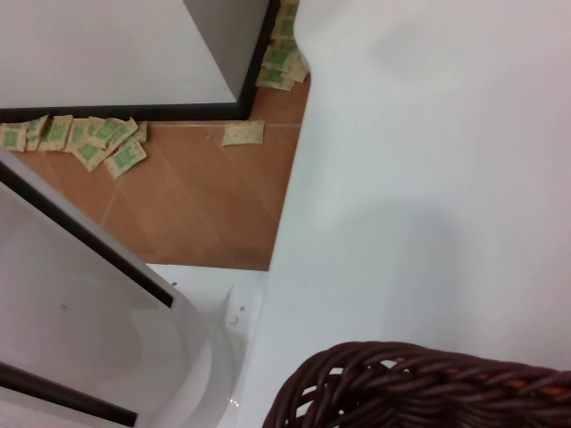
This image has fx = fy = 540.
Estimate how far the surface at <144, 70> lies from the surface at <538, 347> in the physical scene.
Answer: Around 127 cm
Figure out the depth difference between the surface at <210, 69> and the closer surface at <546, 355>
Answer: Around 107 cm
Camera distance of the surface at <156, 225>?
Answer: Around 138 cm
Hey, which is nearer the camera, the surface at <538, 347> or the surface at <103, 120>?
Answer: The surface at <538, 347>
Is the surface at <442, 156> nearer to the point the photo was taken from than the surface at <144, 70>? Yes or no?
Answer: Yes
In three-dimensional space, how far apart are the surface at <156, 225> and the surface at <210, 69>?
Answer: Around 41 cm
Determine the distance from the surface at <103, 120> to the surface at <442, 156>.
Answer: Around 146 cm
